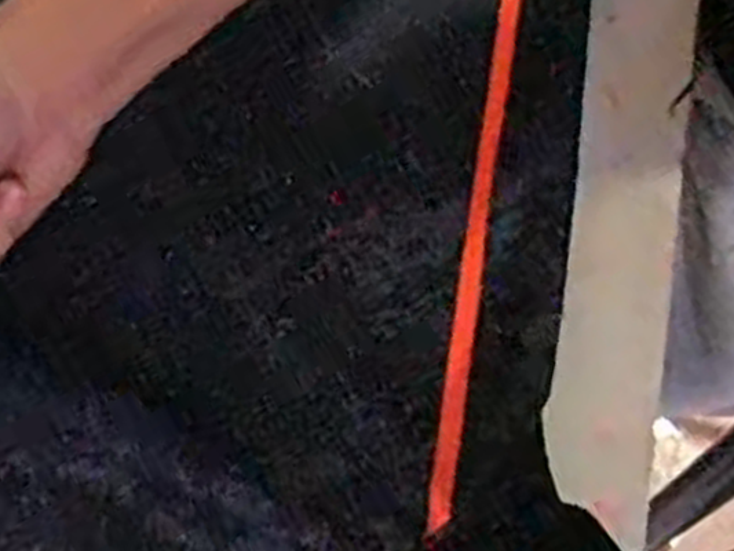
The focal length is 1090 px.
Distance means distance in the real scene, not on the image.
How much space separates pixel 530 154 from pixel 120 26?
154 mm

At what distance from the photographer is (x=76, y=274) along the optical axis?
0.384 m

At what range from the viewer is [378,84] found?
0.419 metres

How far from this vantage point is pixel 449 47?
0.424 metres

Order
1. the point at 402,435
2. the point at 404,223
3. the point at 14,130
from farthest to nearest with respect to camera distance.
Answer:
1. the point at 404,223
2. the point at 402,435
3. the point at 14,130

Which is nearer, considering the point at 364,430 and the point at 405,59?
the point at 364,430

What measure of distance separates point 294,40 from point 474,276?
122mm

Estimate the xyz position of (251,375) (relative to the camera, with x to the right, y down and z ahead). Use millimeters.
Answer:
(-39, 33, 372)

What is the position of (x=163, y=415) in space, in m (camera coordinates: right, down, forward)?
(-0.068, 0.046, 0.366)

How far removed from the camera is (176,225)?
1.301 feet

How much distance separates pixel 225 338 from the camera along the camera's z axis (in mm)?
379

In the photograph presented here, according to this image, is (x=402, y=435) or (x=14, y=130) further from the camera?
(x=402, y=435)

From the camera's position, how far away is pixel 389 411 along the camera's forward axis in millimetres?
361

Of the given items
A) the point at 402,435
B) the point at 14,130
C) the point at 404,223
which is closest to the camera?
the point at 14,130

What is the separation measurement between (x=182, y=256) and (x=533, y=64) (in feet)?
0.503

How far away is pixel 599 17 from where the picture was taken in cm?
42.5

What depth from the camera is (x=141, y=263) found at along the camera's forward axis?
1.278 feet

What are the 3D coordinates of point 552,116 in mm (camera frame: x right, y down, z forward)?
(69, -59, 404)

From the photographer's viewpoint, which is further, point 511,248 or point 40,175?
point 511,248

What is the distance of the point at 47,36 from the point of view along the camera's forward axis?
32.6 cm

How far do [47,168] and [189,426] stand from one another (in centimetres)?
9.6

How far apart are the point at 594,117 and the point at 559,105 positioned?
14mm

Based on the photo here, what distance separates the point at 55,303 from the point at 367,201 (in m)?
0.116
